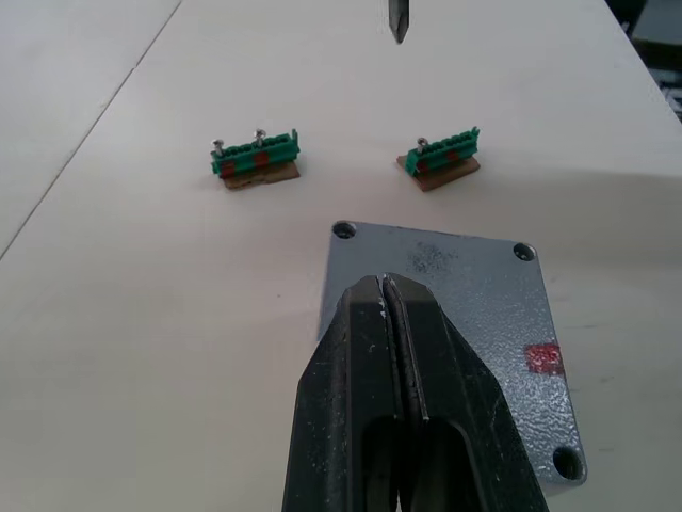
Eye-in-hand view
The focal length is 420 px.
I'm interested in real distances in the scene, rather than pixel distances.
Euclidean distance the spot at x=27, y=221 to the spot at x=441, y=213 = 0.23 m
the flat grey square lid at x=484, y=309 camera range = 0.13 m
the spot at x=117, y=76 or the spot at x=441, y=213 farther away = the spot at x=117, y=76
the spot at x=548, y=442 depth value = 0.11 m
